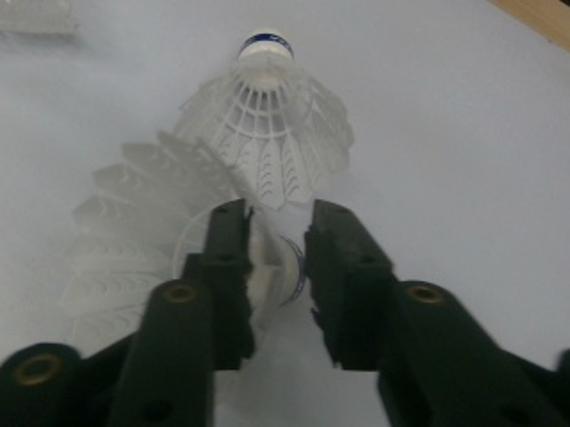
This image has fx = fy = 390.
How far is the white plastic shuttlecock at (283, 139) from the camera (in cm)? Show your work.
True span ≈ 6.2 cm
Edges: (221, 77), (327, 182)
Span in pixels = √((327 − 221)² + (182 − 77)²) = 149 px
Distance from the camera = focal length × true span / span in pixels = 390 × 6.2 / 149 = 16.2 cm
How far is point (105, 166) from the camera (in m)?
0.159
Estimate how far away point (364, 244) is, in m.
0.081
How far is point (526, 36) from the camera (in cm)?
26.0
